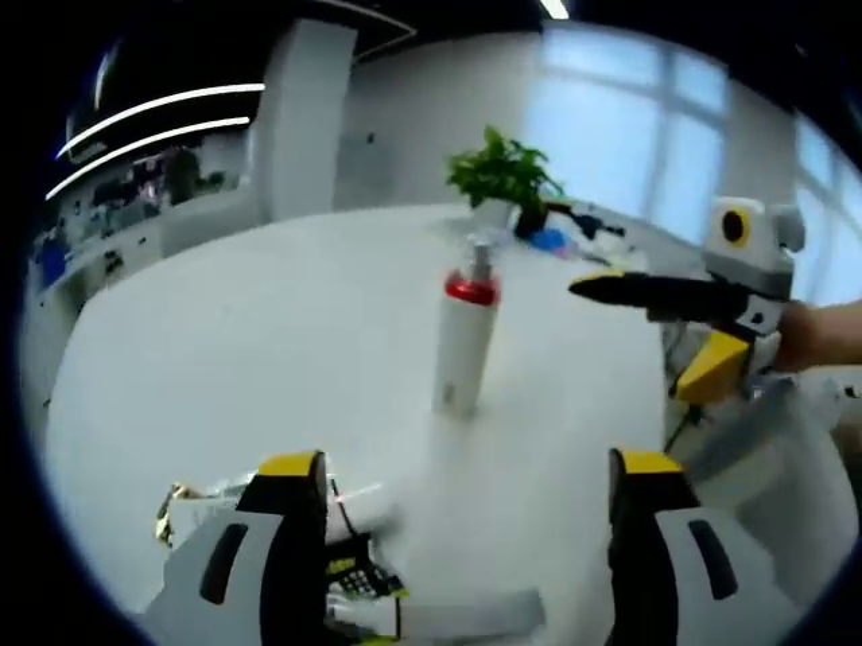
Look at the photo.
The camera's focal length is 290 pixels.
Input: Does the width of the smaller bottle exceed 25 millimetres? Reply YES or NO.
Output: YES
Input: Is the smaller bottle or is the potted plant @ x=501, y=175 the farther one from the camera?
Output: potted plant
